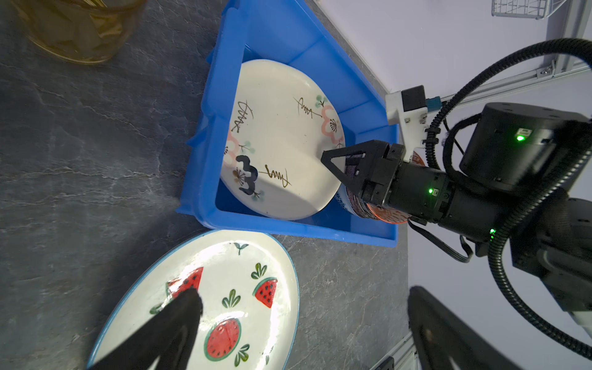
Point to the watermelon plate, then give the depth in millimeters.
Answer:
(230, 276), 228 millimeters

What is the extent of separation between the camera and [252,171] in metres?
0.263

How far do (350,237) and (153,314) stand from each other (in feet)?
0.706

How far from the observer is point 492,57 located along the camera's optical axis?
1.870 ft

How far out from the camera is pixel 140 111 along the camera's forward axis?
20.2 centimetres

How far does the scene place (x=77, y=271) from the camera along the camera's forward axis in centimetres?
16.5

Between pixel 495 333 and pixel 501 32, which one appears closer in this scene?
pixel 501 32

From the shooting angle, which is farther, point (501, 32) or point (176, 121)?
point (501, 32)

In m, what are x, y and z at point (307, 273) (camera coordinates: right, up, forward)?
(0.013, -0.143, 0.350)

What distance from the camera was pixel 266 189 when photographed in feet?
0.889

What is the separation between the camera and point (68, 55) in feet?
0.530

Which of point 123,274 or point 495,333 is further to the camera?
point 495,333

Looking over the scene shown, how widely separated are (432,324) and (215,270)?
0.199 metres

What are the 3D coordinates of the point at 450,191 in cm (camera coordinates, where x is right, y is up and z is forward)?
(15.1, -0.9, 21.0)

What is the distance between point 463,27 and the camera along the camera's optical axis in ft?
1.627

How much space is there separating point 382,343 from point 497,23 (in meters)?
0.768

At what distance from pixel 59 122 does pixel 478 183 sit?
0.357 metres

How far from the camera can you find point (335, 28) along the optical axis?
47.9cm
